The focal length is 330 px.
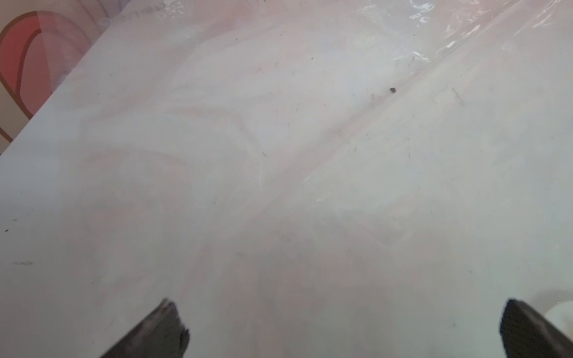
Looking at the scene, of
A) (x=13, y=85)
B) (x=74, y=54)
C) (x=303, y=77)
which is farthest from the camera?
(x=74, y=54)

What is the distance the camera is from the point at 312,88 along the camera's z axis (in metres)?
0.24

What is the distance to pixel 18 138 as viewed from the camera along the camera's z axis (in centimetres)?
26.2

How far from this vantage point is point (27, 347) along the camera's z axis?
0.18 m

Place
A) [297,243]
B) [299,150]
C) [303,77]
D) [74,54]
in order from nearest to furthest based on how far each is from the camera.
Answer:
[297,243]
[299,150]
[303,77]
[74,54]

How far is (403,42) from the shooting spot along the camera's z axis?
249mm

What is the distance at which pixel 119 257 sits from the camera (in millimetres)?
199

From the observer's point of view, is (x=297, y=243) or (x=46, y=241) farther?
(x=46, y=241)

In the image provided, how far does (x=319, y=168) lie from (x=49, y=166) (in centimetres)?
17.5

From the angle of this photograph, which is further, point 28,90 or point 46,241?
point 28,90

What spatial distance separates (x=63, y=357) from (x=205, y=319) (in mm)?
64

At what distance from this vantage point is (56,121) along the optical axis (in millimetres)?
265

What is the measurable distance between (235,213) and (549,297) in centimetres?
16.3

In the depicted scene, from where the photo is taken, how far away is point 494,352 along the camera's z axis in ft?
0.46

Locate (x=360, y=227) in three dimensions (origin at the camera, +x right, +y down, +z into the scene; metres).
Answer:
(0.041, 0.024, 0.180)

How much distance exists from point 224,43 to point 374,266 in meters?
0.21

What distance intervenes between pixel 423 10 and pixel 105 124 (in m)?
0.27

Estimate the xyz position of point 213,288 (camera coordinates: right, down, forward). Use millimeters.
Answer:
(-34, 49, 180)

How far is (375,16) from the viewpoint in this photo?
27.2 centimetres

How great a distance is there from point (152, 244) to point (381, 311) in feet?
0.41

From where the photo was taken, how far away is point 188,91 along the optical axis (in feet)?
0.85

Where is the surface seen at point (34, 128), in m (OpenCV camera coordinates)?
(-0.175, -0.036, 0.265)
